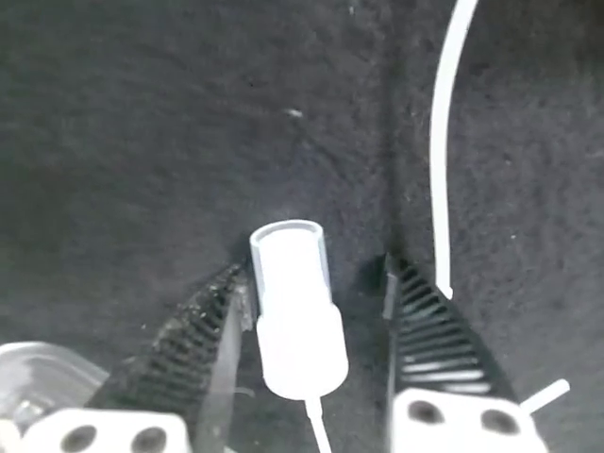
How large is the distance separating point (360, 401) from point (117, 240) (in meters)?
0.091

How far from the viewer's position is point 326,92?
0.099 metres

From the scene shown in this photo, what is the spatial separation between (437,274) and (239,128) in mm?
69

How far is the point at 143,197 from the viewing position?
10.5cm

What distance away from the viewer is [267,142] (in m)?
0.102

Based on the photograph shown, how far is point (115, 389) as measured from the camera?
83 millimetres

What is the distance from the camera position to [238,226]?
0.363 ft

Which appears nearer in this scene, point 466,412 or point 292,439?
point 466,412

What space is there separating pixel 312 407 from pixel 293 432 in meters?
0.013

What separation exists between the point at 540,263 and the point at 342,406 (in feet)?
0.248

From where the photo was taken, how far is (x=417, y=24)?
95mm

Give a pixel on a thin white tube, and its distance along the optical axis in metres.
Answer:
(443, 142), 0.107 metres

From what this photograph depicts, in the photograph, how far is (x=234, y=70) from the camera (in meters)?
0.095

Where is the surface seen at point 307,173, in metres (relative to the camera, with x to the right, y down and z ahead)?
(0.003, -0.013, 0.106)

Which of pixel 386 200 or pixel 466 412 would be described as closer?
pixel 466 412

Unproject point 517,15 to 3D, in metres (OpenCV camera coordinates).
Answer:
(0.050, -0.047, 0.096)

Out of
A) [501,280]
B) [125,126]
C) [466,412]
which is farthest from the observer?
[501,280]

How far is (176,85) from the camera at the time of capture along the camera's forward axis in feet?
0.312
